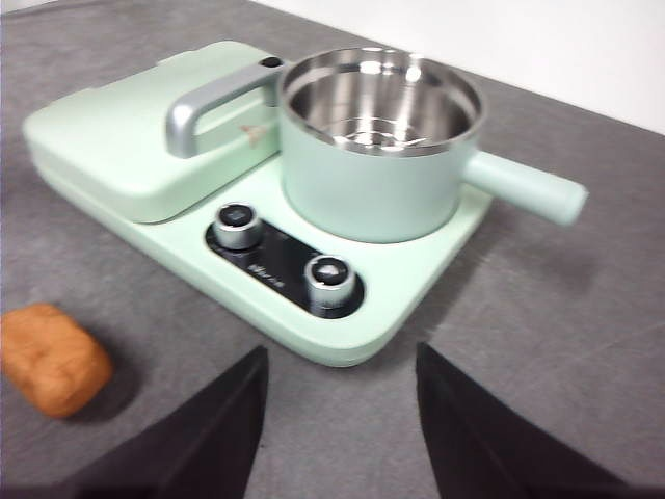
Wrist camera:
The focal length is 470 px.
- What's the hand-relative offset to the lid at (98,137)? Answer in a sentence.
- Seen from the gripper's frame, the fingertips reach the lid at (98,137) by moving 19.6 cm to the left, 1.8 cm up and 28.2 cm forward.
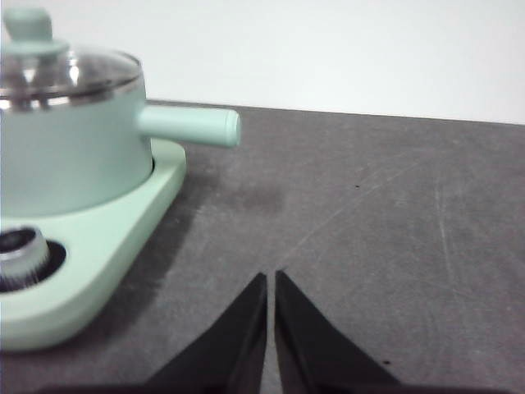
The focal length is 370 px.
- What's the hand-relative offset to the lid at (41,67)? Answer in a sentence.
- Seen from the gripper's frame, the fingertips reach the lid at (41,67) by moving 17.0 cm to the left, 6.1 cm up and 18.9 cm forward.
